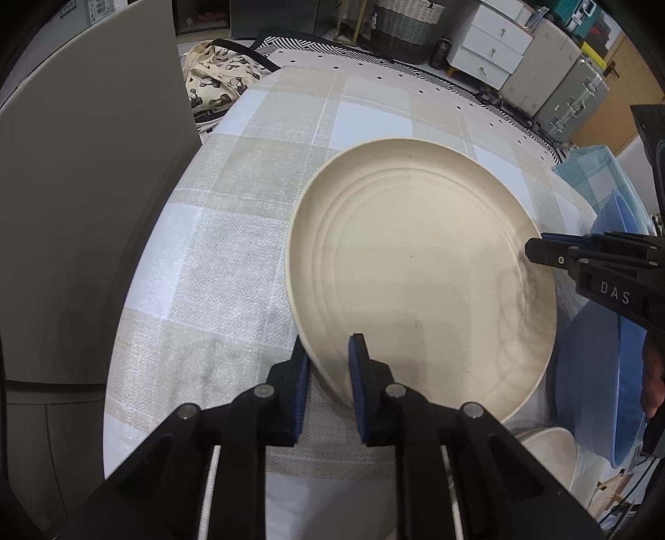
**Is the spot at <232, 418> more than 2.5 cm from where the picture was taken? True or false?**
True.

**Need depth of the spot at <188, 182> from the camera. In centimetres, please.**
Approx. 15 cm.

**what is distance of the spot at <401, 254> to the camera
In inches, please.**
Approx. 6 in.

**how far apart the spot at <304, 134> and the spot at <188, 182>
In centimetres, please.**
Approx. 10 cm.

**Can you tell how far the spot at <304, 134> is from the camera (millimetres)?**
Approx. 183 mm.

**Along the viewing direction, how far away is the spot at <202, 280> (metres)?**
Approx. 0.13 m.

